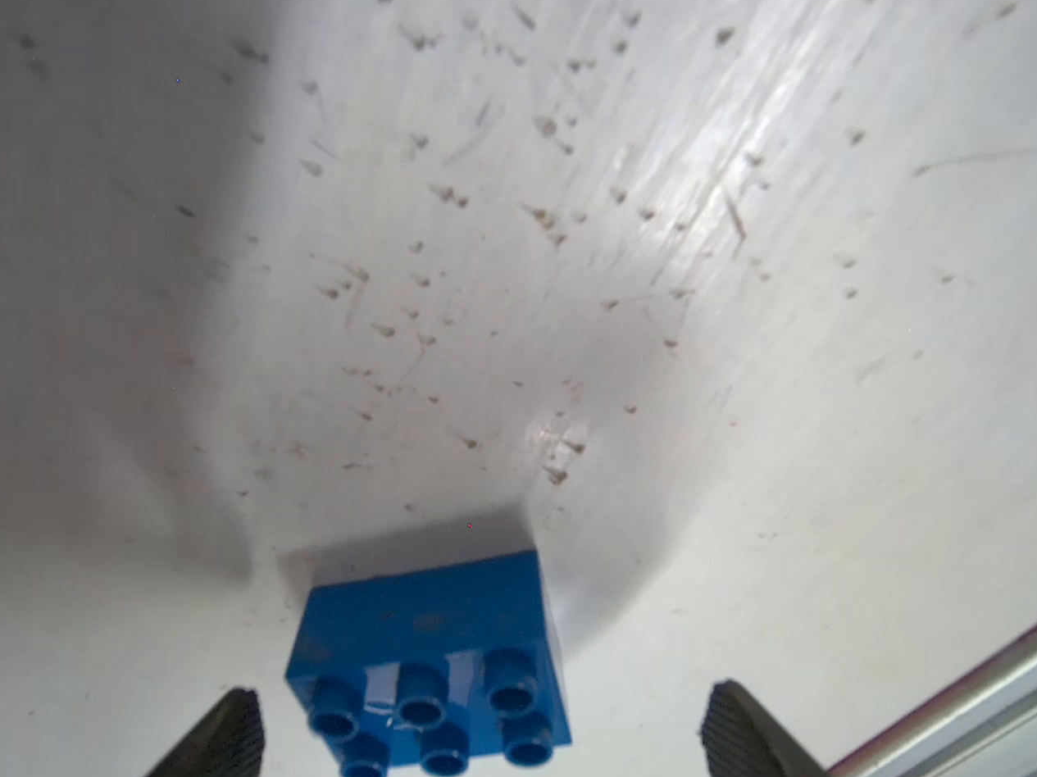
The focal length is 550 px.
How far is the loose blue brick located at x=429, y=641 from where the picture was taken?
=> Around 98 millimetres.
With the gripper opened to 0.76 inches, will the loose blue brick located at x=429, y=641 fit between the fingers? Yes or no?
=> No.
